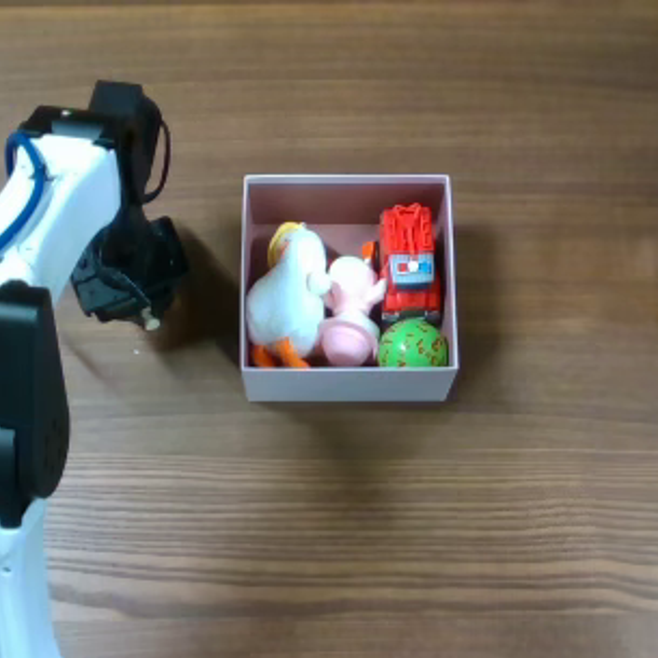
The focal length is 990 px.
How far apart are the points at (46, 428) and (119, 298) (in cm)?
31.2
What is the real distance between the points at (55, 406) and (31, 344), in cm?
5.2
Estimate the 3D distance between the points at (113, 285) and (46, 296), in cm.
31.6
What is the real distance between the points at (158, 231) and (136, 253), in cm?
7.0
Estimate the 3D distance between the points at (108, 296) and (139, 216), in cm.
9.3
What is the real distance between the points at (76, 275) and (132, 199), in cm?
14.7
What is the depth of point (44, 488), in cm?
55.8
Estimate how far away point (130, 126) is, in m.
0.709
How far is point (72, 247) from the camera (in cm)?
62.8
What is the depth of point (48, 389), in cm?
54.7
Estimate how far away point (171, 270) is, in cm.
85.6
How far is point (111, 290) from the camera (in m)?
0.850
